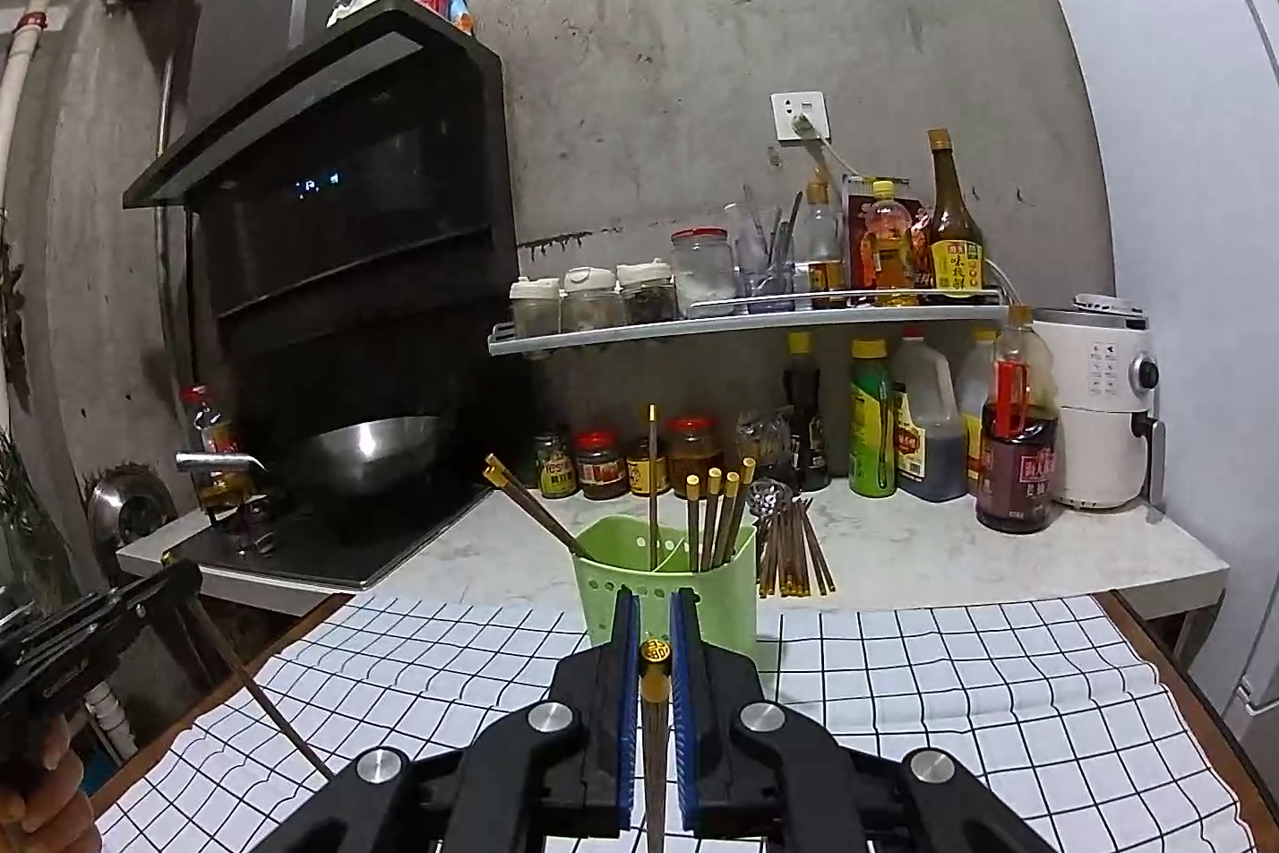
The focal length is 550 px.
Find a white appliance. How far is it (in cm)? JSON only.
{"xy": [1104, 367], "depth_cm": 55.1}
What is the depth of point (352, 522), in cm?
85.1
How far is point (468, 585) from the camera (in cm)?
68.5
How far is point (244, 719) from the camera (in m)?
0.399
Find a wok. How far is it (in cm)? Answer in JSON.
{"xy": [323, 456], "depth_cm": 89.0}
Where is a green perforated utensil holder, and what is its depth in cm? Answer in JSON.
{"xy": [617, 541], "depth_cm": 49.4}
